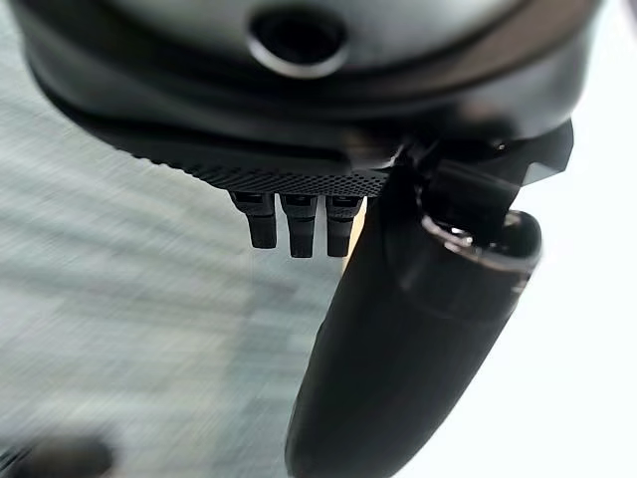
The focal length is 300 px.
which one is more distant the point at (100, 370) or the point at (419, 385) Farther: the point at (100, 370)
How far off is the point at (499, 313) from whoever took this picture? Somewhere near 57 mm.
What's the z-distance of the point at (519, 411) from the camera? Around 209 mm.
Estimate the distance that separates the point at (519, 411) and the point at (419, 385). Around 202 mm.
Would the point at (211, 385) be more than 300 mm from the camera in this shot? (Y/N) Y
